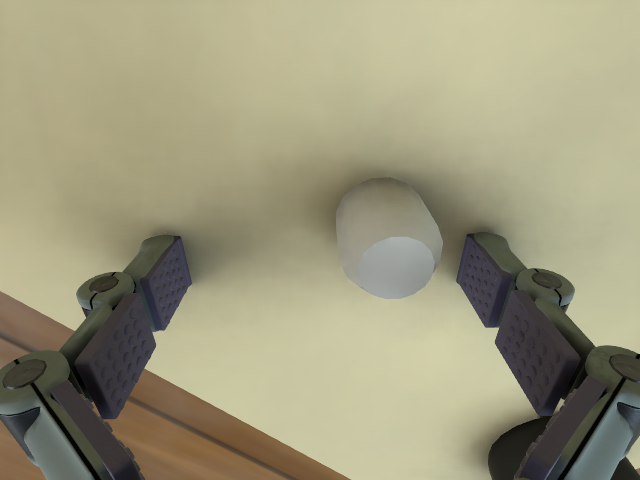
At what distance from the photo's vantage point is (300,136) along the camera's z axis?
115 millimetres

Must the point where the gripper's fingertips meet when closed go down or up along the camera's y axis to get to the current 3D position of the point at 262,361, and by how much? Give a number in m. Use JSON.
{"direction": "down", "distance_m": 0.050}

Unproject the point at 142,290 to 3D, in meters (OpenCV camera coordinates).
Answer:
(-0.056, 0.016, 0.112)

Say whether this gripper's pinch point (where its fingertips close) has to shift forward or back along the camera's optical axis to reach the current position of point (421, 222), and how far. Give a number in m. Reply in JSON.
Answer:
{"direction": "back", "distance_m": 0.039}

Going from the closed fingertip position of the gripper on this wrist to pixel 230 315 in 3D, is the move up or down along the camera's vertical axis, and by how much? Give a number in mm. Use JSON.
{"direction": "down", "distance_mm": 26}

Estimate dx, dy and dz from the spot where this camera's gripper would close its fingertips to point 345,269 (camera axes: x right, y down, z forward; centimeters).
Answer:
(0.6, 0.2, -2.9)

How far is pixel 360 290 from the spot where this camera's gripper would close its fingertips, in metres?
0.022

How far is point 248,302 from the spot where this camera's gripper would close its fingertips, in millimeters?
38

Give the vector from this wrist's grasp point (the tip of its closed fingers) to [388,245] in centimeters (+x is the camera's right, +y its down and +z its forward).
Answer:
(1.7, -0.5, -4.2)

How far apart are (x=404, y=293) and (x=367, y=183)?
3.9 cm

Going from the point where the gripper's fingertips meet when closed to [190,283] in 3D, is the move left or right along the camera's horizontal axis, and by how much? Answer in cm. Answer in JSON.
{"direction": "left", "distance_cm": 5.3}

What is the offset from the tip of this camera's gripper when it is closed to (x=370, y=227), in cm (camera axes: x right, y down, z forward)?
(1.3, -1.0, -3.9)

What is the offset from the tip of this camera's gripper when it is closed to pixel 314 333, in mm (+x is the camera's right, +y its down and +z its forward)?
(-4, 35, 19)

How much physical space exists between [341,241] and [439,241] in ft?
0.095

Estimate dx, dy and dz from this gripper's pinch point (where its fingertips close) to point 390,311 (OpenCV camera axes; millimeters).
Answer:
(28, 24, 12)

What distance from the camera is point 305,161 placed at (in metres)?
0.119

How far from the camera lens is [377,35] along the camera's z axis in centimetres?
10.1

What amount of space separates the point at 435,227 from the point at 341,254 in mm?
29

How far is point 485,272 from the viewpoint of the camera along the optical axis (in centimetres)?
11.9

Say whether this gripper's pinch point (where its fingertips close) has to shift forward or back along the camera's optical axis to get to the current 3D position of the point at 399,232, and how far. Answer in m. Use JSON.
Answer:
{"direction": "back", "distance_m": 0.042}
